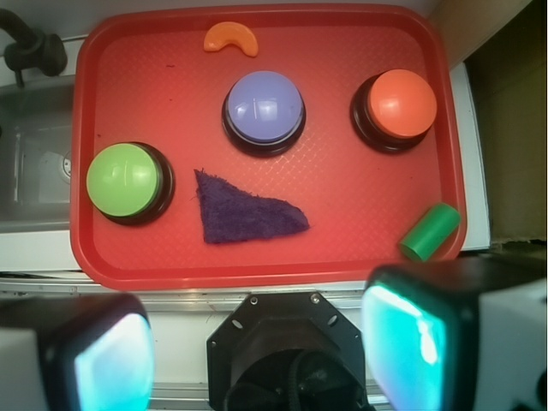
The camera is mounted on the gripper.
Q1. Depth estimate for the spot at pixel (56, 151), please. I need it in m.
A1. Approximately 0.304 metres

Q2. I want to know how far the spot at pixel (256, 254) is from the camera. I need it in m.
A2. Approximately 0.290 metres

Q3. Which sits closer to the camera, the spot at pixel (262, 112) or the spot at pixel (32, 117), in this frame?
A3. The spot at pixel (262, 112)

